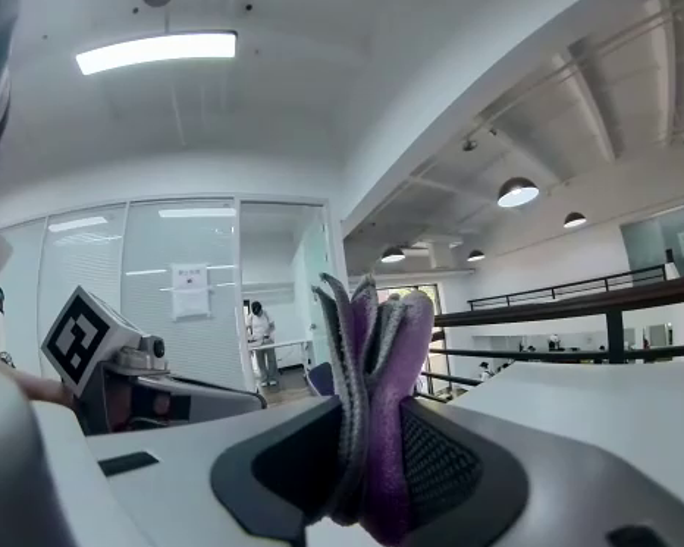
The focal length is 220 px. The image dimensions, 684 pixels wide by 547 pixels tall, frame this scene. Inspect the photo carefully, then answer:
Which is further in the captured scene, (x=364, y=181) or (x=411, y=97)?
(x=364, y=181)

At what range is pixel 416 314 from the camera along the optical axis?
4.01 inches

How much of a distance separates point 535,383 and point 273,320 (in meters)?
4.14

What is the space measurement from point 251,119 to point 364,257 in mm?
4068

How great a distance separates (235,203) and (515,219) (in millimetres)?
6781

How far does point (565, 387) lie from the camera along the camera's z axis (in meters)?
0.39

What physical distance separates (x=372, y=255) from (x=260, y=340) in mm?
3465

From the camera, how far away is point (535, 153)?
314.7 cm

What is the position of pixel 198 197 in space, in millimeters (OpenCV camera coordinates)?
(-1454, -773, 2054)

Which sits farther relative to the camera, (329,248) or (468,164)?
(468,164)

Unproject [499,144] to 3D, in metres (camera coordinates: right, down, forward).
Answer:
(2.721, -2.394, 3.070)

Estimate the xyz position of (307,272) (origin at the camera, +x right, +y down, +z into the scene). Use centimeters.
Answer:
(-44.7, -2.1, 288.1)

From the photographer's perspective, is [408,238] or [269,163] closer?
[269,163]

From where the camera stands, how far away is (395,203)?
5.07 meters

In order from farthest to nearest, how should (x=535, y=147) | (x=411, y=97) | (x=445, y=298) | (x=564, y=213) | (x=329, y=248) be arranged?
1. (x=445, y=298)
2. (x=564, y=213)
3. (x=535, y=147)
4. (x=329, y=248)
5. (x=411, y=97)

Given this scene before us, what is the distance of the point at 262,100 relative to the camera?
2399 millimetres

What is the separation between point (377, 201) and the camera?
87.53 inches

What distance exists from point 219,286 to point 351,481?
7.454ft

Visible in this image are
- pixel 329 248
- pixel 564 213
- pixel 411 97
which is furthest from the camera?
pixel 564 213

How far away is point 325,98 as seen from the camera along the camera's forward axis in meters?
2.52

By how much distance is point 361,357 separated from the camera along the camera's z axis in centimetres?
9.8

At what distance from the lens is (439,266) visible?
512.6 centimetres

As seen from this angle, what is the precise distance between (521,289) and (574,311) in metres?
6.30
